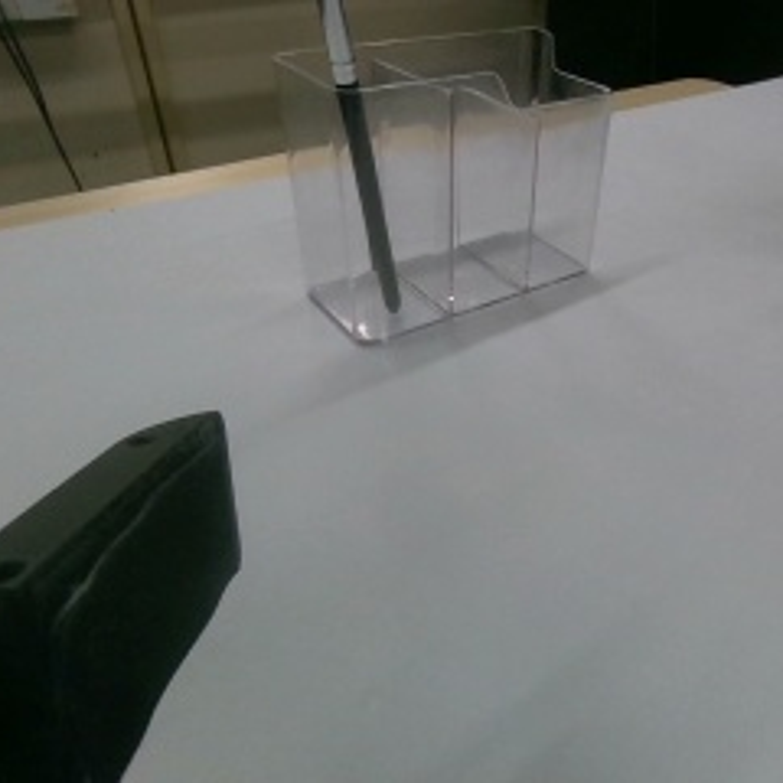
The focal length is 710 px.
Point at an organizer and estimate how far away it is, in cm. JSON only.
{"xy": [484, 122], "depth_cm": 26.4}
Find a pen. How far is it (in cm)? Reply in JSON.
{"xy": [370, 220], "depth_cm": 25.7}
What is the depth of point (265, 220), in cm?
38.3
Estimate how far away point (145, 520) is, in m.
0.070
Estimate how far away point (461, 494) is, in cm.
22.7
